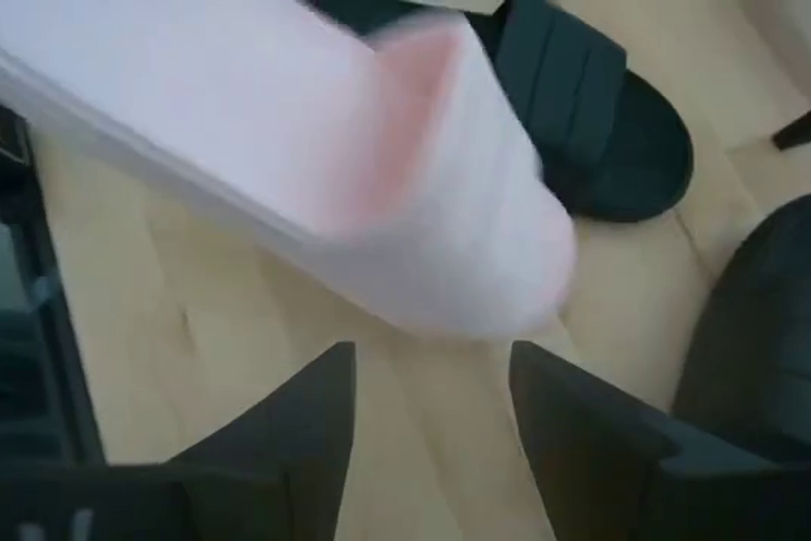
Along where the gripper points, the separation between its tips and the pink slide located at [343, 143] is 5.9 centimetres.
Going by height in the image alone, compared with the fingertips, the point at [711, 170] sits higher.
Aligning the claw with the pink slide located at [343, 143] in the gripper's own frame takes 2.8 centimetres to the left and 4.0 centimetres up.
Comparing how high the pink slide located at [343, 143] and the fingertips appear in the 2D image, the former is higher.
